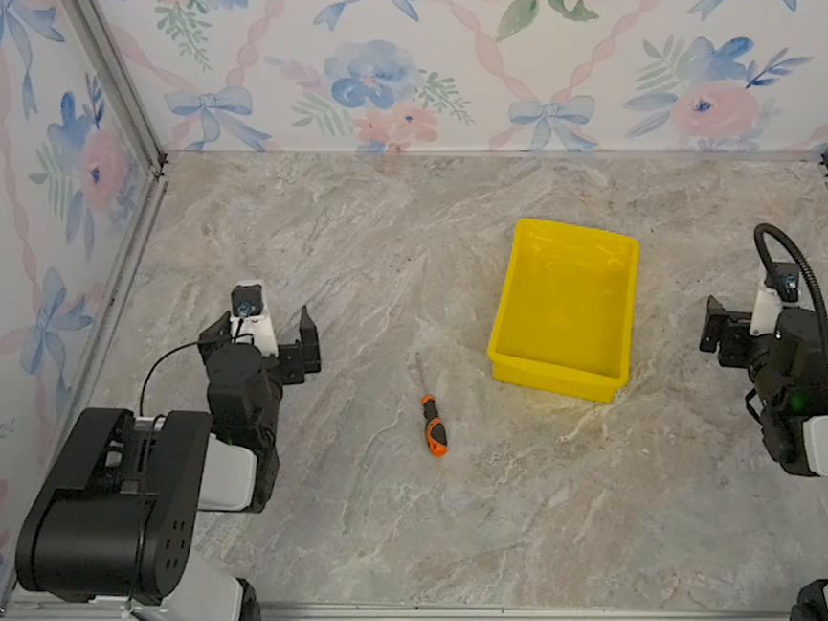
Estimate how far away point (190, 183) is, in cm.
118.9
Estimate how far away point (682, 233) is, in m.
1.12
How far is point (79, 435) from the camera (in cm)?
50.9
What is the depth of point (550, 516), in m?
0.86
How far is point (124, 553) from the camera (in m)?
0.45
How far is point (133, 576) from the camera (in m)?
0.45
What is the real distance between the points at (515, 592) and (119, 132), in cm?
91.7
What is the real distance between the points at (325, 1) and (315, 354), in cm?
50.8
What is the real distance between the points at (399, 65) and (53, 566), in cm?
83.8
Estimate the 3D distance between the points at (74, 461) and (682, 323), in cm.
79.0
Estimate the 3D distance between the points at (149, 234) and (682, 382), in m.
0.83
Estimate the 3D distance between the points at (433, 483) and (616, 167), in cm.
61.0
